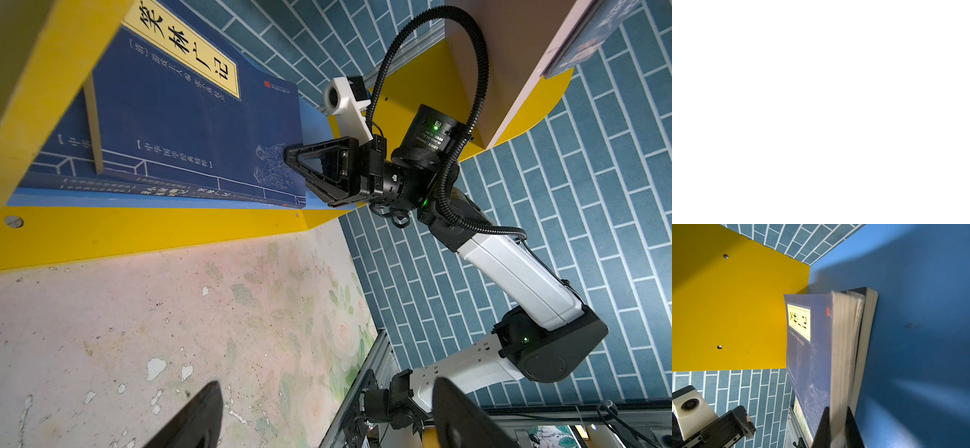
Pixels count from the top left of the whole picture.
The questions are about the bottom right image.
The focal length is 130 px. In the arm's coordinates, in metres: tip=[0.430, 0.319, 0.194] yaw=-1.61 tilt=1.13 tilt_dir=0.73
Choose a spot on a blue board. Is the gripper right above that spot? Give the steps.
Blue board: at (943, 321)
Going straight down, the gripper lands at: (867, 406)
Error right in the picture: about 0.065 m
Error up in the picture: about 0.055 m
Picture right, in the arm's axes = (cos(yaw), sin(yaw)) = (cos(-1.61), sin(-1.61)) = (-0.039, -0.999)
Picture up, in the arm's axes = (-sin(yaw), cos(yaw)) = (0.999, -0.039)
Move = error right * picture right + error up * picture up = 0.065 * (-0.039, -0.999) + 0.055 * (0.999, -0.039) = (0.052, -0.067) m
New position = tip + move = (0.430, 0.319) + (0.052, -0.067) = (0.482, 0.252) m
Distance to move = sqrt(0.052^2 + (-0.067)^2) = 0.085 m
Lined up (within 0.02 m)? 0.085 >= 0.02, so no
